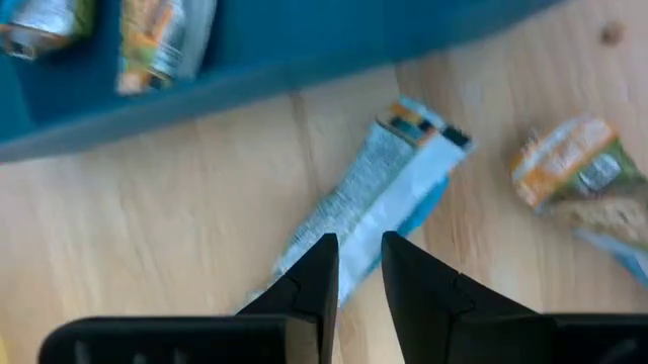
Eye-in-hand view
I'd like the distance from the camera to the blue-and-silver bar near x=377, y=202. 12.4 cm
The tan bar near x=612, y=217 is how far from the camera? 11.2 cm
Estimate depth: the surface at x=392, y=80. 14.2 cm
Along the viewing direction, how far away is the surface at x=413, y=347? 7.8 cm
How long would a straight line from the tan bar near x=612, y=217 to the blue-and-silver bar near x=377, y=202 be? 8.0 cm
From this vantage point, how far off is the surface at x=119, y=302? 16.8 cm
Is the surface at x=524, y=67 less than 7 cm out from the lens? (Y/N) N
Could you estimate how far the surface at x=452, y=17 is from the camera? 8.8 cm
